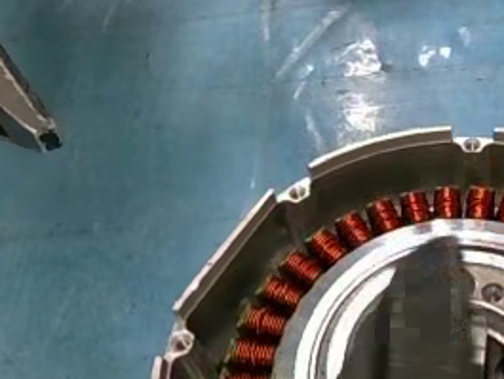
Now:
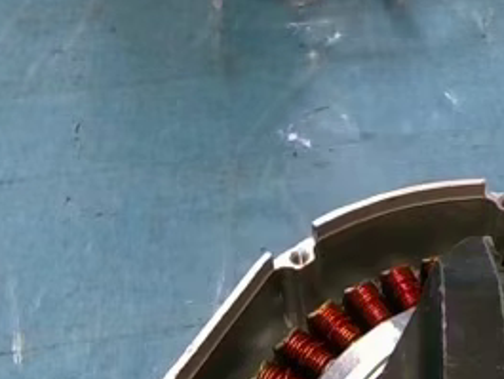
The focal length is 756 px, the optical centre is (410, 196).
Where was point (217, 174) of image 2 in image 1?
[257, 97]
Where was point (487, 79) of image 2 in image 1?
[500, 19]
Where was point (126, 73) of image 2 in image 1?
[188, 9]
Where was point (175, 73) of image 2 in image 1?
[229, 10]
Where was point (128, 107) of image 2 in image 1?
[188, 39]
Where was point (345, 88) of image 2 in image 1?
[372, 25]
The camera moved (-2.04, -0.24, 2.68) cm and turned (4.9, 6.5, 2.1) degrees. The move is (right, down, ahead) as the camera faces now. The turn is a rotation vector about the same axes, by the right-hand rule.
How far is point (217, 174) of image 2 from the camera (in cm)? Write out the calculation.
In image 1: (257, 97)
Lens distortion: small
With the camera's turn undone = (257, 97) rotated by (-4.9, -6.5, -2.1) degrees = (164, 168)
Disparity in x = 164 - 217 = -53 px
Pixels from centre = 164 - 410 = -246 px
Depth = (focal length × move right - pixels from centre × move ahead) / disparity = (756 × (-2.04) - (-246) × 2.68) / (-53) = (-1542.24 - (-659.28)) / (-53) = -882.96 / (-53) = 16.7 cm
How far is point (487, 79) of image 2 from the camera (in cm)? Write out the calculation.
In image 1: (500, 19)
Lens distortion: small
With the camera's turn undone = (500, 19) rotated by (-4.9, -6.5, -2.1) degrees = (408, 85)
Disparity in x = 408 - 487 = -79 px
Pixels from centre = 408 - 410 = -2 px
Depth = (focal length × move right - pixels from centre × move ahead) / disparity = (756 × (-2.04) - (-2) × 2.68) / (-79) = (-1542.24 - (-5.36)) / (-79) = -1536.88 / (-79) = 19.5 cm
